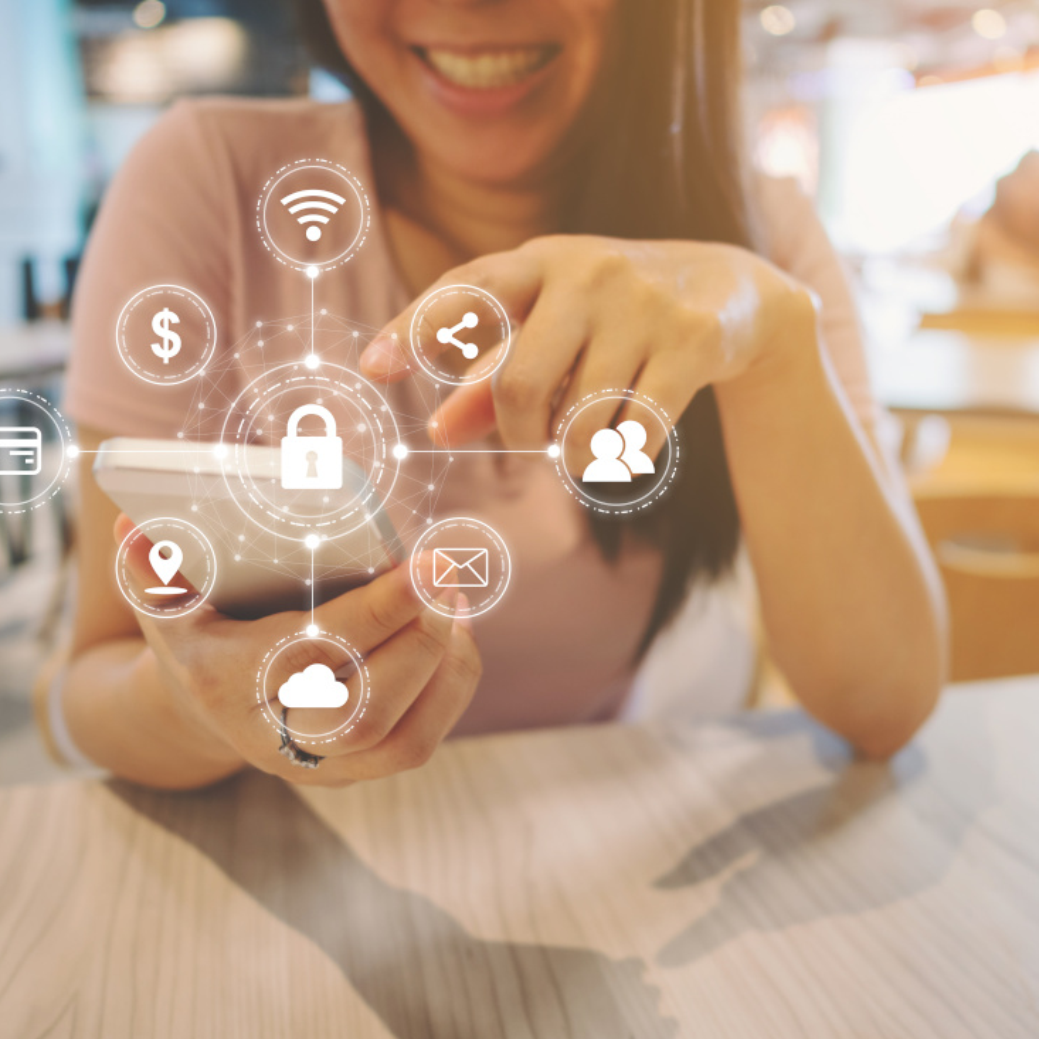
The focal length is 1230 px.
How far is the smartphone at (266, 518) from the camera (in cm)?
33.3
